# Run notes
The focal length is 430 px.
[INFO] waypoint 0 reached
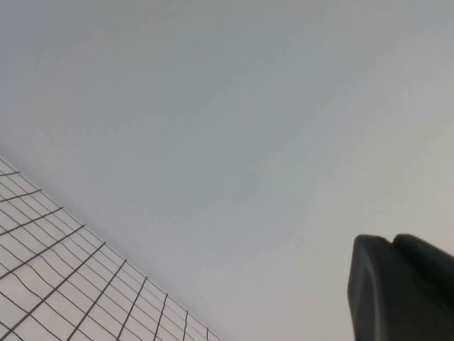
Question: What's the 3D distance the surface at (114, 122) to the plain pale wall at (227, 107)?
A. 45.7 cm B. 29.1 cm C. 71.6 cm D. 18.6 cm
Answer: D. 18.6 cm

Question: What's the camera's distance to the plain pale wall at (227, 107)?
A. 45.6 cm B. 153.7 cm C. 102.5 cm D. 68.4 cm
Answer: D. 68.4 cm

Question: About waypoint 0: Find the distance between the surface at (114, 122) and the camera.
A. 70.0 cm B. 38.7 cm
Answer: A. 70.0 cm

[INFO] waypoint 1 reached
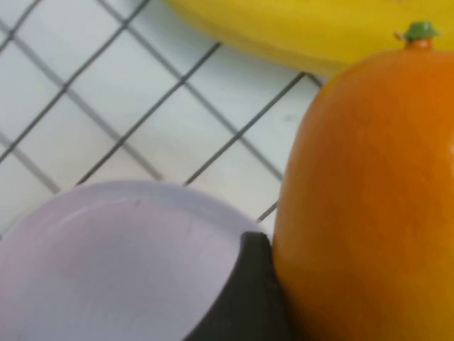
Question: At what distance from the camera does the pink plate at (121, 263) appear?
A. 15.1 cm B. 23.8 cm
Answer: B. 23.8 cm

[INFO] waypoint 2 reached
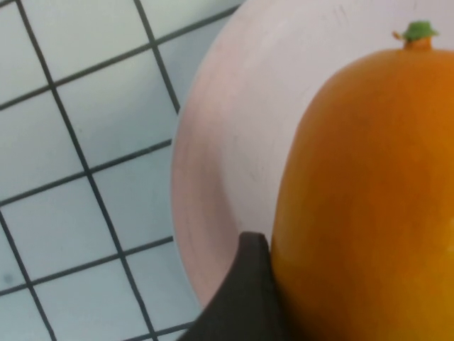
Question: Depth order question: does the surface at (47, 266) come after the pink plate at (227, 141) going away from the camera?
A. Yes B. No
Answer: A. Yes

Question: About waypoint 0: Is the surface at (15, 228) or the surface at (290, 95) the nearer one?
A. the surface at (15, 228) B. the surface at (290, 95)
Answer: A. the surface at (15, 228)

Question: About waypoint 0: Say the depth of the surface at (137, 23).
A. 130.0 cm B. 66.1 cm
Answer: B. 66.1 cm

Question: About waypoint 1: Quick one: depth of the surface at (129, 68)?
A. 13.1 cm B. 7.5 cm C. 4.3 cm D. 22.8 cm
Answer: D. 22.8 cm

